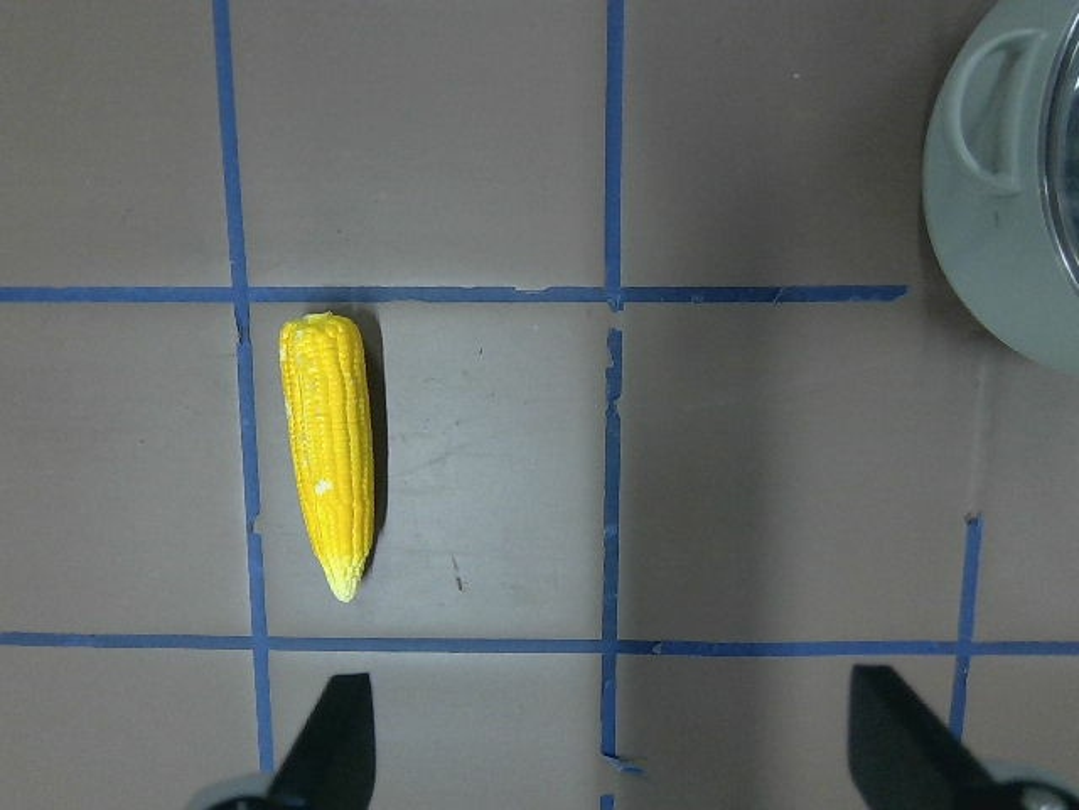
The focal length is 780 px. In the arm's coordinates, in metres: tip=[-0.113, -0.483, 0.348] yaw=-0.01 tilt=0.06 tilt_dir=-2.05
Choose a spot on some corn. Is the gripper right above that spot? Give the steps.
Corn: at (324, 375)
Spot straight below the gripper: (576, 413)
Gap right in the image ≈ -0.151 m
Gap up in the image ≈ 0.029 m
Image right, in the arm's axes = (cos(yaw), sin(yaw)) = (cos(-0.01), sin(-0.01)) = (1.000, -0.010)
Image up, in the arm's axes = (-sin(yaw), cos(yaw)) = (0.010, 1.000)
Move = gap right × image right + gap up × image up = -0.151 × (1.000, -0.010) + 0.029 × (0.010, 1.000) = (-0.151, 0.031) m
Goal = tip + move = (-0.113, -0.483) + (-0.151, 0.031) = (-0.264, -0.452) m
Length of the move = √((-0.151)² + 0.031²) = 0.154 m
Lined up (within 0.02 m)? 0.154 ≥ 0.02, so no
